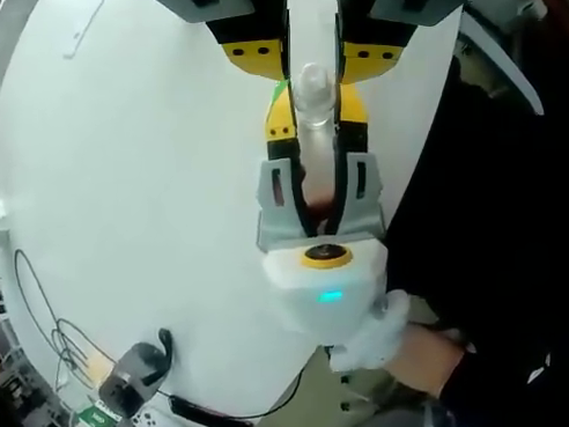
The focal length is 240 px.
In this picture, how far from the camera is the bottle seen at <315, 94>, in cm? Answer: Approximately 14 centimetres.
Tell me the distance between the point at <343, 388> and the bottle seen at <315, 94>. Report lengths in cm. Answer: Approximately 165 centimetres.
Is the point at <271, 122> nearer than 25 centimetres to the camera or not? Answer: Yes.
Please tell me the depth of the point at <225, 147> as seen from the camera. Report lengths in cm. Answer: Approximately 25 centimetres.
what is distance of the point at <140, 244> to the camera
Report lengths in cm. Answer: Approximately 28 centimetres.
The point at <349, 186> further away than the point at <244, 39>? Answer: Yes.
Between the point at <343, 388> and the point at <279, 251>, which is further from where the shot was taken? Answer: The point at <343, 388>.
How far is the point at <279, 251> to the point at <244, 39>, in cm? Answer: Approximately 11 centimetres.
